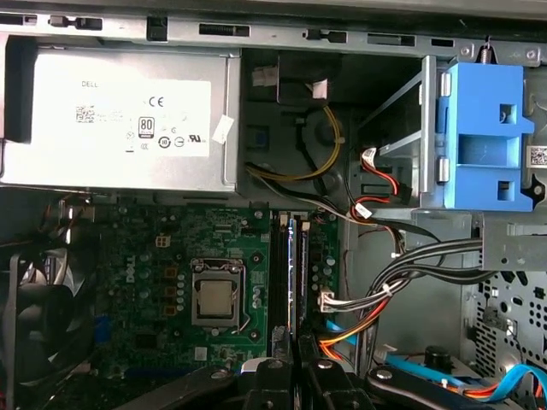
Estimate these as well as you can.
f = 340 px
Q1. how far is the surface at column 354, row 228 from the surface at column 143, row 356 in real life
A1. 243 mm.

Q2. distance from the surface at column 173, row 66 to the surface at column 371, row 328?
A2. 247 mm.

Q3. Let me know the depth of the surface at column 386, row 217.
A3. 242 mm.

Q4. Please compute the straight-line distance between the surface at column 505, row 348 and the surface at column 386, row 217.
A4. 194 mm.

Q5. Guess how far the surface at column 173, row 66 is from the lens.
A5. 189 mm.

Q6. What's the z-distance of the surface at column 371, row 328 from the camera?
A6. 284 mm.

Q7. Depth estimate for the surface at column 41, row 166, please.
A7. 186 mm.

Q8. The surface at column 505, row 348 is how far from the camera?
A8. 309 mm.

